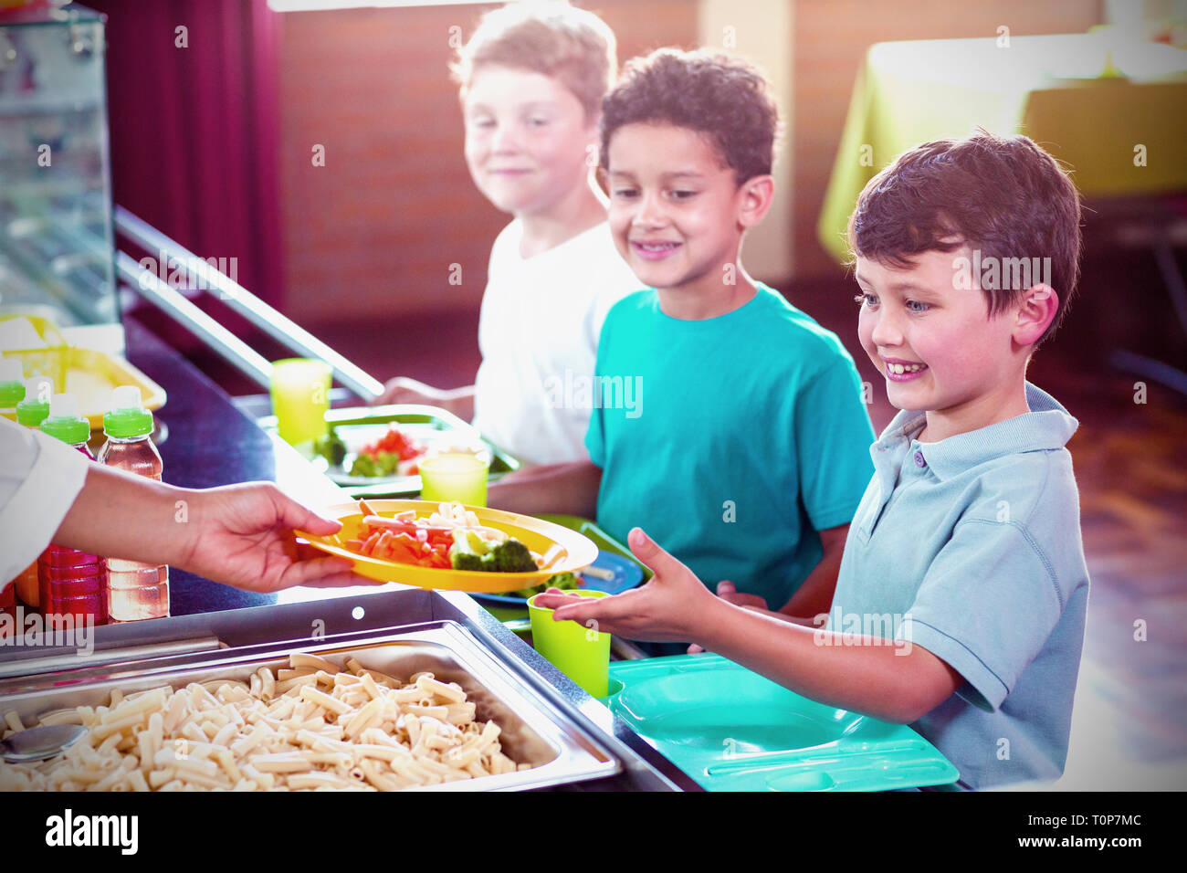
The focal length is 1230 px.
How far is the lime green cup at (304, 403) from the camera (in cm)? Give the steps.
Opposite edges: (298, 358), (298, 446)
True size ≈ 14.8 cm
Size in pixels = 446 − 358 = 88 px
Distance = focal length × true size / size in pixels = 1230 × 14.8 / 88 = 206.9 cm
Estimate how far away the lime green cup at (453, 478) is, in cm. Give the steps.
Opposite edges: (419, 472), (488, 472)
True size ≈ 9.1 cm
Size in pixels = 488 − 419 = 69 px
Distance = focal length × true size / size in pixels = 1230 × 9.1 / 69 = 162.2 cm
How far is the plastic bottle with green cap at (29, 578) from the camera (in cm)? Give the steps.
Opposite edges: (35, 376), (22, 601)
True size ≈ 24.4 cm
Size in pixels = √((35 − 22)² + (601 − 376)²) = 225 px
Distance = focal length × true size / size in pixels = 1230 × 24.4 / 225 = 133.4 cm
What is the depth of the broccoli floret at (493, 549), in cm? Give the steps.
Opposite edges: (449, 553), (535, 559)
True size ≈ 8.2 cm
Size in pixels = √((535 − 449)² + (559 − 553)²) = 86 px
Distance = focal length × true size / size in pixels = 1230 × 8.2 / 86 = 117.3 cm
